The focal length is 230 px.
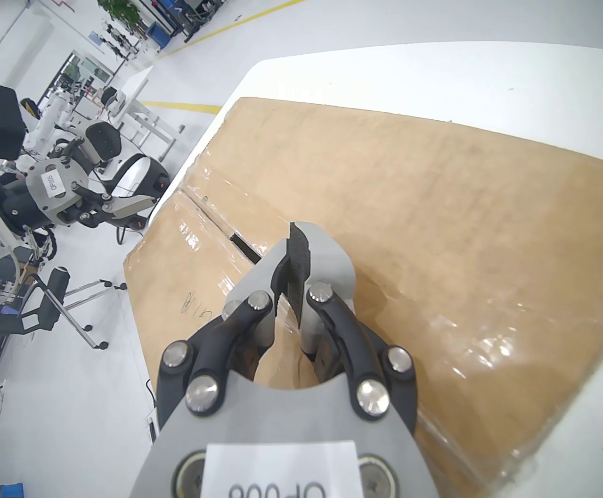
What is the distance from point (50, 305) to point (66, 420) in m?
1.115

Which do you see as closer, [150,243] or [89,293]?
[150,243]

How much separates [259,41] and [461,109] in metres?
2.834

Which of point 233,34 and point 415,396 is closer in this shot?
point 415,396

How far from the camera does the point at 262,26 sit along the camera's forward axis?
95.41 inches

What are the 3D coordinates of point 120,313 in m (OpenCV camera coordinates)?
(-1.357, 0.590, 1.745)

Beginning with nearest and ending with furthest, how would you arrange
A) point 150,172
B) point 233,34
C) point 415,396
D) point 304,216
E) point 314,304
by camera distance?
point 415,396
point 314,304
point 304,216
point 150,172
point 233,34

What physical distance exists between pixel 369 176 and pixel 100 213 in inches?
11.46

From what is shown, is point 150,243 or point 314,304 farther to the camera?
point 150,243

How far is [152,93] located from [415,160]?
519.4cm

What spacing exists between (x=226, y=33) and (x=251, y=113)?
405.6 centimetres

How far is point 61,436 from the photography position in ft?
5.258

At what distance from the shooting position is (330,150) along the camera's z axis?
137 millimetres

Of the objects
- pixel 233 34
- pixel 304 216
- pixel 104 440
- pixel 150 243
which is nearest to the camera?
pixel 304 216

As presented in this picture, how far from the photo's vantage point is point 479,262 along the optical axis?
77mm

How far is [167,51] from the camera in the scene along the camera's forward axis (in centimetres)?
439.8

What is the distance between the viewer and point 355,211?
114 mm

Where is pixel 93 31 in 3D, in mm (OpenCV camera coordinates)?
(-4315, -4530, 4389)

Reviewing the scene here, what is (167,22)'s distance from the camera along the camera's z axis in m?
4.087

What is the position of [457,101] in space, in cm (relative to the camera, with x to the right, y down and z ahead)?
(21.5, -17.7, 27.2)

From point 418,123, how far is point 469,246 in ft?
0.225

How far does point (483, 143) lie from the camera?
90 mm

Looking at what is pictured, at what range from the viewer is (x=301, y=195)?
0.454 ft
